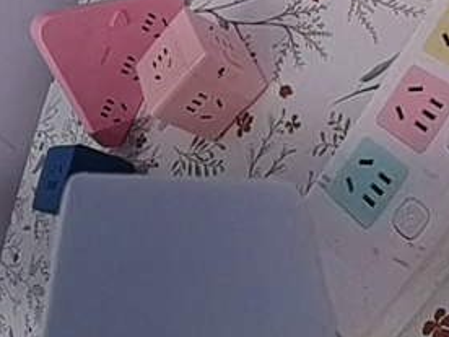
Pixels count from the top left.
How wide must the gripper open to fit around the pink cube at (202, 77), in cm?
My estimate is 7.6cm.
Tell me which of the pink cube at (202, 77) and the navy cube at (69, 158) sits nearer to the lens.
The pink cube sits closer.
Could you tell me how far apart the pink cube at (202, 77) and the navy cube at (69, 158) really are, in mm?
It comes to 147mm.
